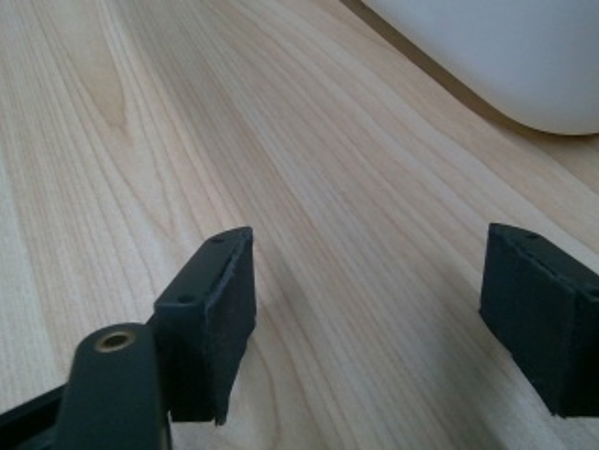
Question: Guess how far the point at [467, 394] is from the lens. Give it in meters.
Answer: 0.093

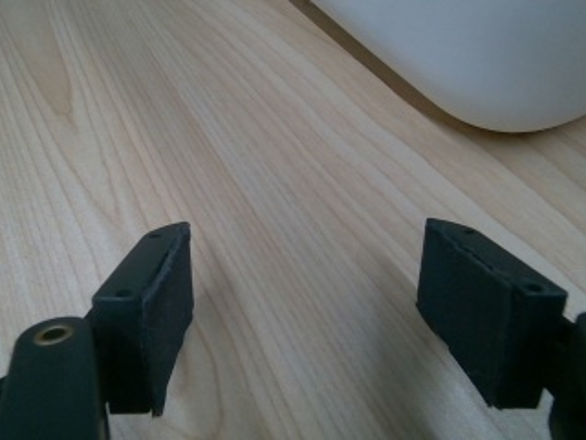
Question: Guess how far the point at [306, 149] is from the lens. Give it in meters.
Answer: 0.134

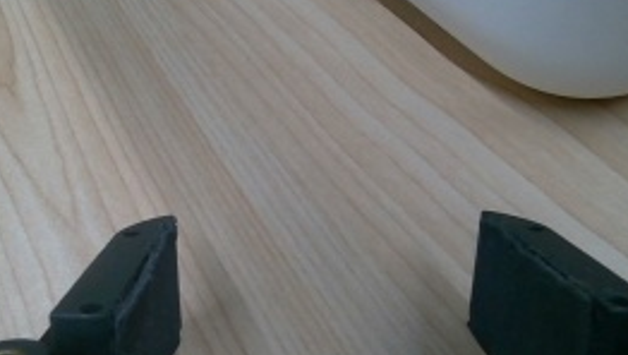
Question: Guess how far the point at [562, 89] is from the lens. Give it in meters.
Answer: 0.133

